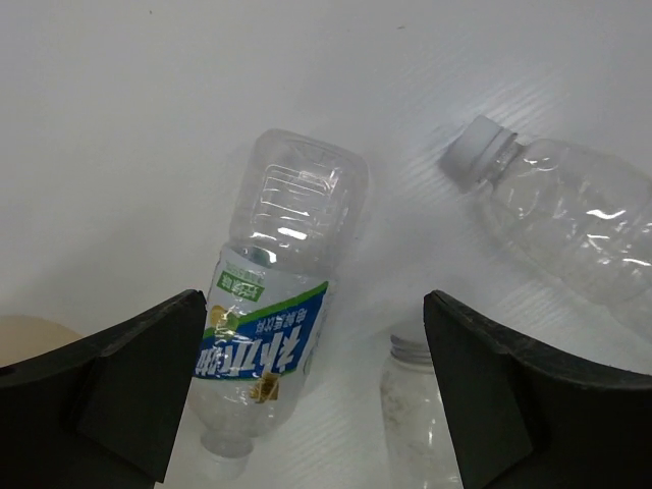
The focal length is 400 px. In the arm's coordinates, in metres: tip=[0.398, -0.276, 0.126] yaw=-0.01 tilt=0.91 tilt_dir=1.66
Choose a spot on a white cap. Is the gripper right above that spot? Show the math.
White cap: at (485, 138)
Where the gripper would land: (330, 284)
Error right in the image ≈ 0.081 m
Error up in the image ≈ 0.076 m
Image right, in the arm's axes = (cos(yaw), sin(yaw)) = (cos(-0.01), sin(-0.01)) = (1.000, -0.010)
Image up, in the arm's axes = (-sin(yaw), cos(yaw)) = (0.010, 1.000)
Move = error right · image right + error up · image up = 0.081 · (1.000, -0.010) + 0.076 · (0.010, 1.000) = (0.082, 0.075) m
Goal = tip + move = (0.398, -0.276) + (0.082, 0.075) = (0.480, -0.201) m
Length of the move = √(0.082² + 0.075²) = 0.111 m
Lined up (within 0.02 m)? 0.111 ≥ 0.02, so no
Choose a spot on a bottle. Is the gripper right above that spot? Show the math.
Bottle: at (304, 183)
Where the gripper would land: (330, 284)
Error right in the image ≈ -0.013 m
Error up in the image ≈ 0.051 m
Image right, in the arm's axes = (cos(yaw), sin(yaw)) = (cos(-0.01), sin(-0.01)) = (1.000, -0.010)
Image up, in the arm's axes = (-sin(yaw), cos(yaw)) = (0.010, 1.000)
Move = error right · image right + error up · image up = -0.013 · (1.000, -0.010) + 0.051 · (0.010, 1.000) = (-0.012, 0.051) m
Goal = tip + move = (0.398, -0.276) + (-0.012, 0.051) = (0.386, -0.225) m
Length of the move = √((-0.012)² + 0.051²) = 0.052 m
Lined up (within 0.02 m)? 0.052 ≥ 0.02, so no
